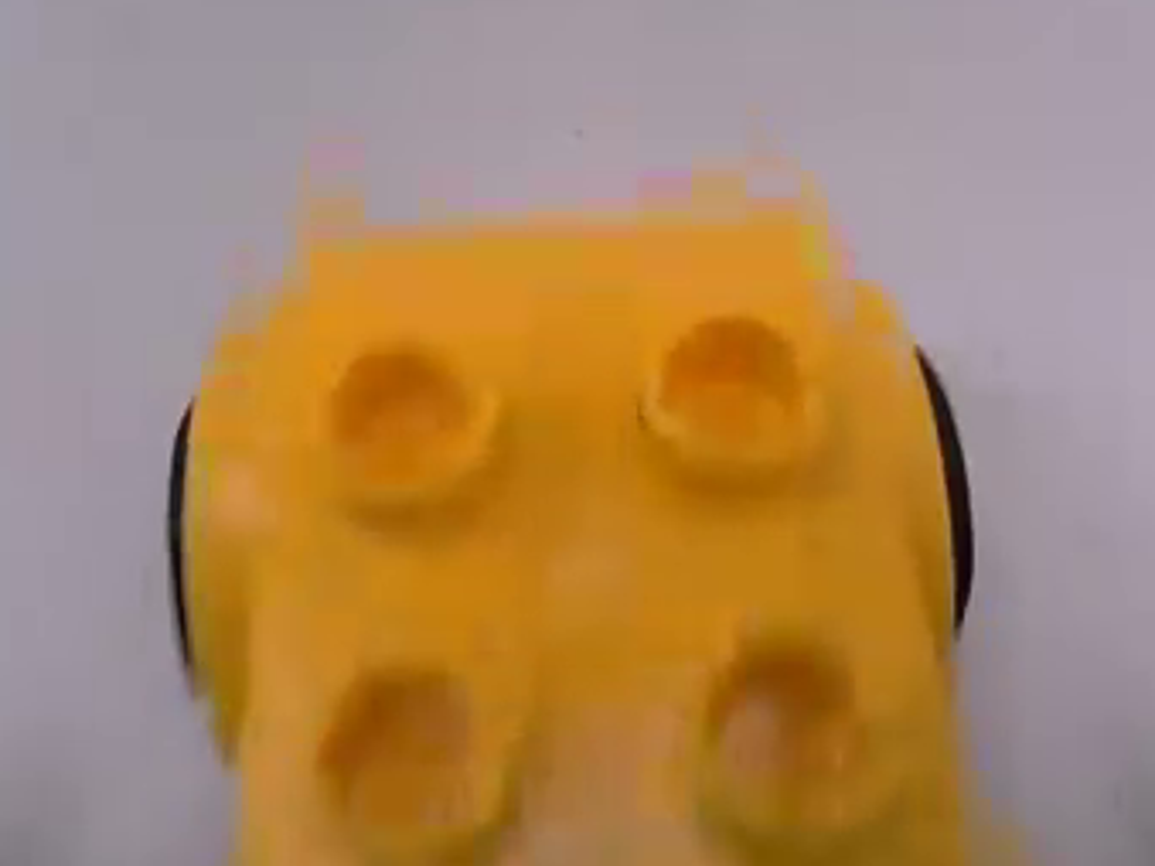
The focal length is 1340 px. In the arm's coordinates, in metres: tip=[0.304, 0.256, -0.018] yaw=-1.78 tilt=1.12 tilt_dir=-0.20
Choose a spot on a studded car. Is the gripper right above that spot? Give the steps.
Studded car: pixel (577, 601)
Spot straight below the gripper: (542, 730)
Offset right in the picture ≈ 0.003 m
Offset up in the picture ≈ -0.003 m
Picture right, in the arm's axes = (cos(yaw), sin(yaw)) = (cos(-1.78), sin(-1.78)) = (-0.208, -0.978)
Picture up, in the arm's axes = (-sin(yaw), cos(yaw)) = (0.978, -0.208)
Move = offset right × picture right + offset up × picture up = 0.003 × (-0.208, -0.978) + (-0.003) × (0.978, -0.208) = (-0.004, -0.002) m
Goal = tip + move = (0.304, 0.256) + (-0.004, -0.002) = (0.300, 0.254) m
Distance to move = √((-0.004)² + (-0.002)²) = 0.004 m
Lined up (within 0.02 m)? 0.004 < 0.02, so yes
